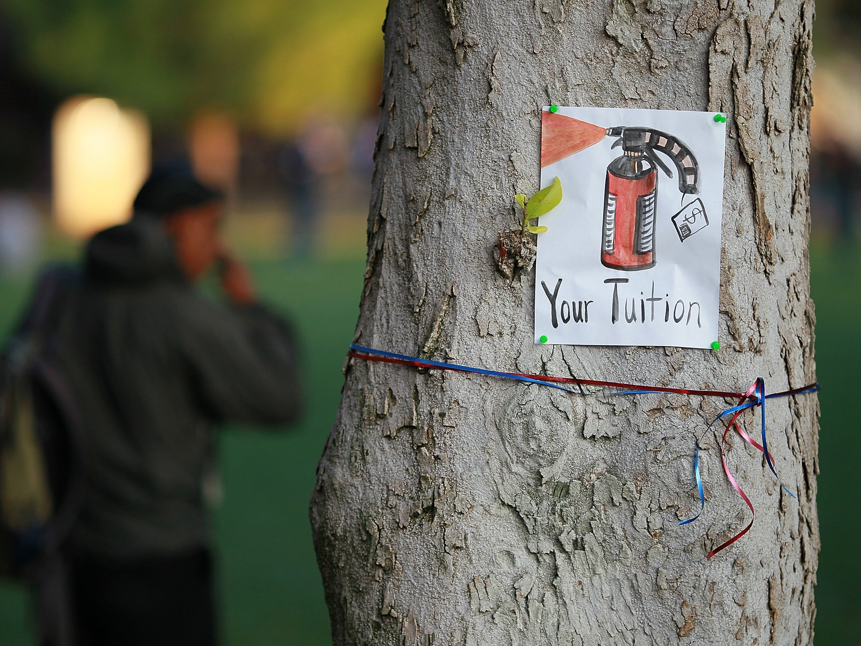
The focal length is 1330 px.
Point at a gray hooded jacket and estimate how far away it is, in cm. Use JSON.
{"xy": [161, 390], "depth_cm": 273.7}
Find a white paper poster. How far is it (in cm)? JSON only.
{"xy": [631, 228], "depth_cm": 165.6}
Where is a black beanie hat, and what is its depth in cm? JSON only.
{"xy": [172, 192], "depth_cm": 306.0}
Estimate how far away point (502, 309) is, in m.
1.673
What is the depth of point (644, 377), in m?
1.664
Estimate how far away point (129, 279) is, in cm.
277.1
